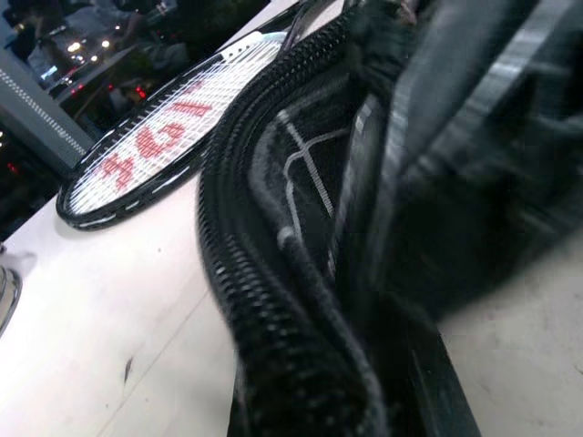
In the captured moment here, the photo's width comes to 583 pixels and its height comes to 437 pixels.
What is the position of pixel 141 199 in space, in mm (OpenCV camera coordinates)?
(-135, -17, 323)

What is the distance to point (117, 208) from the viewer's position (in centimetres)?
32.8

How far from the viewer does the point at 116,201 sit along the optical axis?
12.89 inches

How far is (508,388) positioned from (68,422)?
0.22m

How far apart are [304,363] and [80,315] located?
268 mm

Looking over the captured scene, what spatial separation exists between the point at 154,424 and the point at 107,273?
0.501 feet

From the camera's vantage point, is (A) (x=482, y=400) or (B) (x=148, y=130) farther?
(B) (x=148, y=130)

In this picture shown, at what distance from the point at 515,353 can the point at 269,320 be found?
0.345 ft

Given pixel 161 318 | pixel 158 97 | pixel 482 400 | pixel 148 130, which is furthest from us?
pixel 158 97

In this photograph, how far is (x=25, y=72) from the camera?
1.881ft

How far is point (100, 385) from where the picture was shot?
8.04 inches

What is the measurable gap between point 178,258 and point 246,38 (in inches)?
14.44

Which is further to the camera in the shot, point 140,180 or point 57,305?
point 140,180

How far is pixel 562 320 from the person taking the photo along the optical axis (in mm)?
121

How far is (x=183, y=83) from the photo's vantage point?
0.50 meters

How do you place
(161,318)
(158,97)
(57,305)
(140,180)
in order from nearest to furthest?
1. (161,318)
2. (57,305)
3. (140,180)
4. (158,97)

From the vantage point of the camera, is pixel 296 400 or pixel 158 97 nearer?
pixel 296 400

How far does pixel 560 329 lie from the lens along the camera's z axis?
120 millimetres

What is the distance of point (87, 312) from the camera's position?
26.3 centimetres

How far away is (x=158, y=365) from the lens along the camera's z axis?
0.20 meters

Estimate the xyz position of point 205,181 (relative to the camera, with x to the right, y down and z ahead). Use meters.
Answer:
(-0.016, -0.007, 0.067)

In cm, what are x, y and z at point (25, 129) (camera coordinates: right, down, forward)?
(-46.4, -15.6, 61.9)
